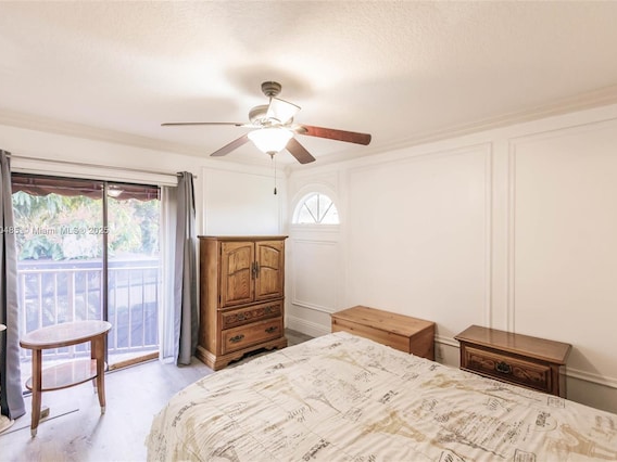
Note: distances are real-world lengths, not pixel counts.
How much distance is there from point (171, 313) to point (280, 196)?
209 centimetres

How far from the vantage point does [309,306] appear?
14.2 ft

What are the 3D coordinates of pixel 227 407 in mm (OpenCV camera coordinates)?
(-396, 870, 1542)

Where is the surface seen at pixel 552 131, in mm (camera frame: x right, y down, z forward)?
(1882, -766, 2336)

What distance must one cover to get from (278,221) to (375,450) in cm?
349

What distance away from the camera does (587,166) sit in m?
2.20

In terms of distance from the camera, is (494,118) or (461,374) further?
(494,118)

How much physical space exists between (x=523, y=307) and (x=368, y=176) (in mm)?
1982

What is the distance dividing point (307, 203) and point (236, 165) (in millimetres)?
1107

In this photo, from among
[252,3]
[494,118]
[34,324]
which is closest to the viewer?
[252,3]

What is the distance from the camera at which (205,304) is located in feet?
11.7

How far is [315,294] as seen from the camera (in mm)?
4253

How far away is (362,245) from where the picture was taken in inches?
145

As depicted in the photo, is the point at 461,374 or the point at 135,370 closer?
the point at 461,374

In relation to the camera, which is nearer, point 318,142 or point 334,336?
point 334,336

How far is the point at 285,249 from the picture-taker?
13.8ft

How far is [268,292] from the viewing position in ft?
12.3

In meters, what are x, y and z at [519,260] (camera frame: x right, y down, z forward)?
(1.75, 0.25, 2.52)

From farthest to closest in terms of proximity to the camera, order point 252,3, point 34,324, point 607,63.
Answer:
point 34,324 > point 607,63 > point 252,3

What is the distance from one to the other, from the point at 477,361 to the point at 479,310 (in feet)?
1.78

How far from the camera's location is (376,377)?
187cm

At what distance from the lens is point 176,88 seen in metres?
2.08

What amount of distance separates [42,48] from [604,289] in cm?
376
